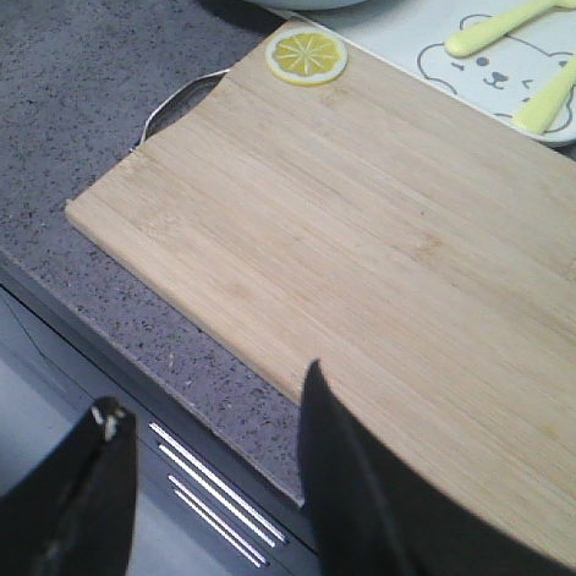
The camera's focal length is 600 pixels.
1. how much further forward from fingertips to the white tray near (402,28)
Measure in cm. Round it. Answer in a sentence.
Depth-wise, along the approach, the white tray near (402,28) lies in front of the fingers by 41 cm.
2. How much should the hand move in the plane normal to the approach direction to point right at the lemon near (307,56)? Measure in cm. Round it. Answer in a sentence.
To center the lemon near (307,56) on the tool axis, the gripper moves 7 cm right and 6 cm up.
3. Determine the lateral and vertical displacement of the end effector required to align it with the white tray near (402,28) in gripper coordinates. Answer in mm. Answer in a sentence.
The in-plane displacement from the gripper axis to the white tray near (402,28) amounts to 150 mm right and 82 mm up.
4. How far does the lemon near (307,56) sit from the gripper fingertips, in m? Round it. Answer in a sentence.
The straight-line distance between the gripper tips and the lemon near (307,56) is 0.37 m.
